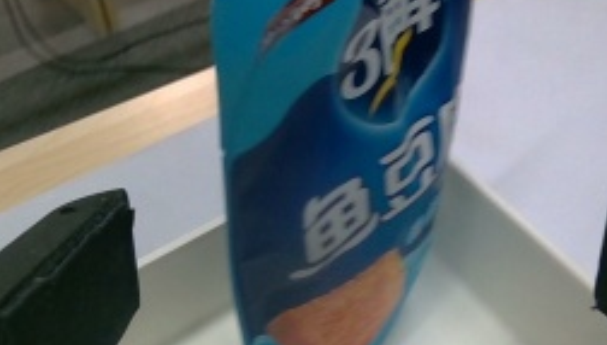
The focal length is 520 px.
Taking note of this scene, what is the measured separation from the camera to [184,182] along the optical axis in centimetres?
39.4

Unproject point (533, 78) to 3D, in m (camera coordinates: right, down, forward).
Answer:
(0.218, -0.089, 0.490)

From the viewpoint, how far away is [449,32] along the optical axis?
0.648ft

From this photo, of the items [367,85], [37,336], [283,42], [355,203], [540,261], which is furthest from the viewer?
[540,261]

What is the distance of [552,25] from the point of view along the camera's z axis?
21.49 inches

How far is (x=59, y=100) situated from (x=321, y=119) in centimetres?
135.5

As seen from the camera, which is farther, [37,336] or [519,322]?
[519,322]

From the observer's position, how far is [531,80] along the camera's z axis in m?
0.49

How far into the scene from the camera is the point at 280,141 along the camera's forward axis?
6.52 inches

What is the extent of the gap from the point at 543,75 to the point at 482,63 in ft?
0.19

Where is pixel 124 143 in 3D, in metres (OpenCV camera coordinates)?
(-0.149, -0.024, 0.437)

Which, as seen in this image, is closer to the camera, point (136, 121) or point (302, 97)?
point (302, 97)

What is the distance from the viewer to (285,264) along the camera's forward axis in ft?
0.65

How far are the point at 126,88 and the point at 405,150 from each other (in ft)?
4.30

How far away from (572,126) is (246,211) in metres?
0.38

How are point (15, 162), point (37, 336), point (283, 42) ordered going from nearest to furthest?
point (37, 336) → point (283, 42) → point (15, 162)

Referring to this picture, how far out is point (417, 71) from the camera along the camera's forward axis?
0.637ft

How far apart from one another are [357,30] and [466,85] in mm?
343

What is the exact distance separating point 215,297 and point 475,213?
164mm

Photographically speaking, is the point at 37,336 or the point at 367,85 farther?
the point at 367,85

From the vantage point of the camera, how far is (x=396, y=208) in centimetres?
22.5

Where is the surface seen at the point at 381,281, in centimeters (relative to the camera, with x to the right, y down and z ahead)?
(3.8, 5.3, 25.3)

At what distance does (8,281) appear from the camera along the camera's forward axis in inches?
2.58
